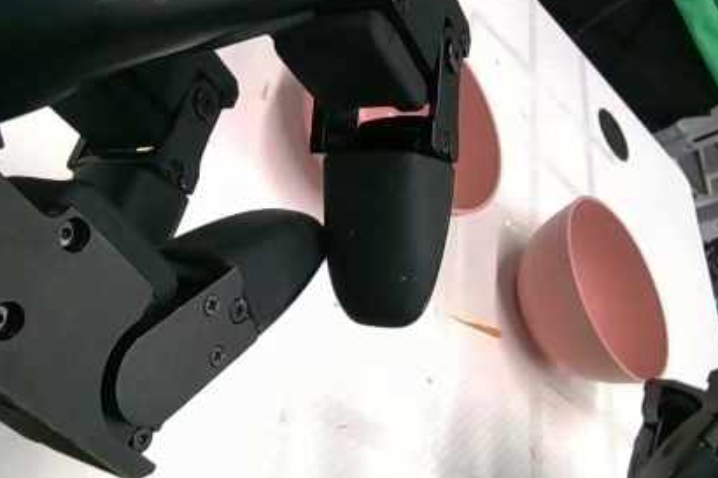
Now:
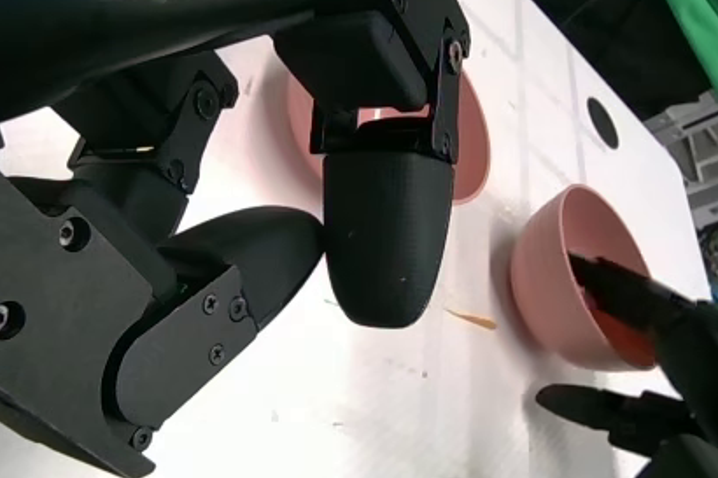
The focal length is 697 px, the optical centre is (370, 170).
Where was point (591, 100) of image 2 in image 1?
[602, 111]
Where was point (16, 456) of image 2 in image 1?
[30, 448]
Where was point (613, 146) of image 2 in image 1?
[623, 157]
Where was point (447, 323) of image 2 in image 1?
[453, 330]
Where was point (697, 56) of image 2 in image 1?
[710, 70]
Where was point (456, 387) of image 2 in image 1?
[460, 394]
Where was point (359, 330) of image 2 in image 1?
[362, 332]
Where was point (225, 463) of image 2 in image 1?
[231, 461]
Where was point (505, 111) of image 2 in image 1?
[516, 120]
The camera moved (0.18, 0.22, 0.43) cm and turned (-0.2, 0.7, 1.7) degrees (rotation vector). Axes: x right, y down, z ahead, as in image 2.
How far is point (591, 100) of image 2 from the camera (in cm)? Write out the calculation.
Same point in image 1: (602, 111)
Lens distortion: small
Without the rotation = (602, 111) rotated by (0.2, -0.7, -1.7) degrees = (591, 102)
Parallax in y = 102 - 100 = 2 px, too small to triangulate
Estimated depth ≈ 69.4 cm
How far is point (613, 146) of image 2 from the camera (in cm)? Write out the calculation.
Same point in image 1: (623, 157)
Lens distortion: small
Without the rotation = (623, 157) rotated by (0.2, -0.7, -1.7) degrees = (613, 147)
Parallax in y = 147 - 146 = 1 px, too small to triangulate
Estimated depth ≈ 68.9 cm
